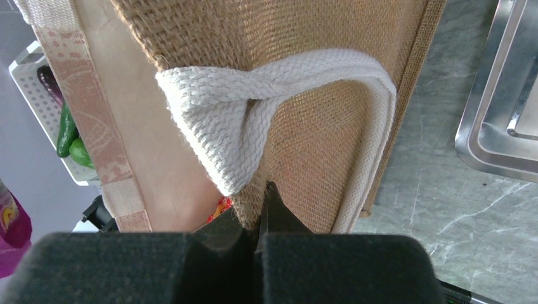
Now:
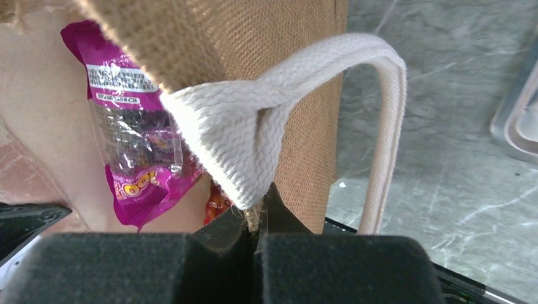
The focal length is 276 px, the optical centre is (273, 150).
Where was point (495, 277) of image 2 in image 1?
[478, 283]
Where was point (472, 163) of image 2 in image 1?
[444, 175]
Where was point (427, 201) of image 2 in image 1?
[407, 214]
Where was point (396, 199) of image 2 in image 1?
[379, 213]
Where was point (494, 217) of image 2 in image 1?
[470, 226]
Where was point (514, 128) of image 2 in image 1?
[476, 142]
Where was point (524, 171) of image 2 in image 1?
[491, 181]
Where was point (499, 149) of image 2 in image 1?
[465, 162]
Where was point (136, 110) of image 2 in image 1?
moved
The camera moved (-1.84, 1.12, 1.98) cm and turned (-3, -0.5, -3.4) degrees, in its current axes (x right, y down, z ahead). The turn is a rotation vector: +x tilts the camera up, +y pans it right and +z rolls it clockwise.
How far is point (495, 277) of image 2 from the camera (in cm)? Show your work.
Same point in image 1: (478, 283)
Lens distortion: small
Without the rotation = (478, 283) rotated by (3, 0.5, 3.4) degrees = (469, 278)
Shift in x = 469 - 495 = -26 px
Pixels from centre = 469 - 273 = 196 px
Depth = (focal length * move right - pixels from centre * move ahead) / shift = (276 * (-1.84) - 196 * 1.98) / (-26) = (-507.84 - 388.08) / (-26) = -895.92 / (-26) = 34.5 cm
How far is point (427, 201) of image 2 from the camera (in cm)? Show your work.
Same point in image 1: (407, 214)
Lens distortion: small
Without the rotation = (407, 214) rotated by (3, 0.5, 3.4) degrees = (405, 207)
Shift in x = 405 - 427 = -22 px
Pixels from centre = 405 - 273 = 132 px
Depth = (focal length * move right - pixels from centre * move ahead) / shift = (276 * (-1.84) - 132 * 1.98) / (-22) = (-507.84 - 261.36) / (-22) = -769.2 / (-22) = 35.0 cm
